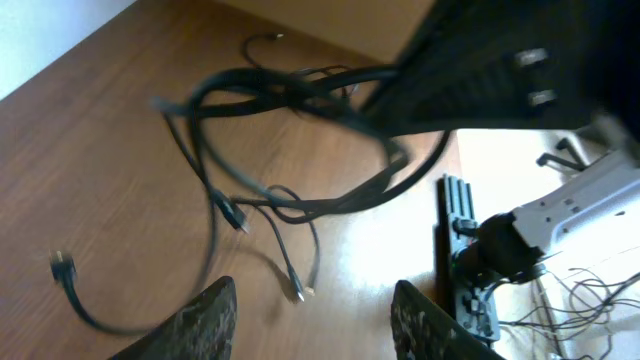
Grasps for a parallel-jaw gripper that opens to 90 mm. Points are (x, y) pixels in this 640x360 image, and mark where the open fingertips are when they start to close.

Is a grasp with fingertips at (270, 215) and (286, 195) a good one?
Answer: Yes

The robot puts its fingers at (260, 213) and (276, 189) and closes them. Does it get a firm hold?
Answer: Yes

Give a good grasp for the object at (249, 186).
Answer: [[265, 212], [281, 192]]

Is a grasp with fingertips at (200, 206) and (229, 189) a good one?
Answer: Yes

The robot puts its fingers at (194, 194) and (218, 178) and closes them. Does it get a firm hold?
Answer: Yes

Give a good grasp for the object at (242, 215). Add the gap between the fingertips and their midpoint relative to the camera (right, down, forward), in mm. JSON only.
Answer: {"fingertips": [[202, 202], [227, 192]], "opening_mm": 40, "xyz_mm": [-160, 25, 491]}

